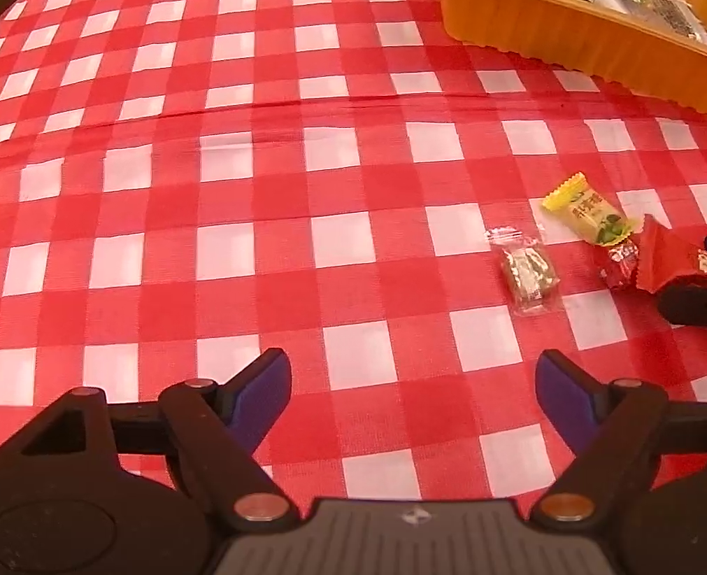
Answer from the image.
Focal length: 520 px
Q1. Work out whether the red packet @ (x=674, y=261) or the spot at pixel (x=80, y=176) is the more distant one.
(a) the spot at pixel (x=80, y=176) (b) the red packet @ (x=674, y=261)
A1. (a)

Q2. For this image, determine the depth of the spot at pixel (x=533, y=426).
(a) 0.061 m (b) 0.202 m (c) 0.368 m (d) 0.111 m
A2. (b)

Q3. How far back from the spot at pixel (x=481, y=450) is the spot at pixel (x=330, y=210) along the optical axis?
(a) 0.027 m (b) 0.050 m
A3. (b)

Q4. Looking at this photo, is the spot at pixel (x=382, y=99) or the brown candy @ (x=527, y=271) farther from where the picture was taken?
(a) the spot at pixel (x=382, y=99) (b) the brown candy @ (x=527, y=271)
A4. (a)

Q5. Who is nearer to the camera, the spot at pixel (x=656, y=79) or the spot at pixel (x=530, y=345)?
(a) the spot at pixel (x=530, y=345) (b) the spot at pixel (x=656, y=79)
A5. (a)

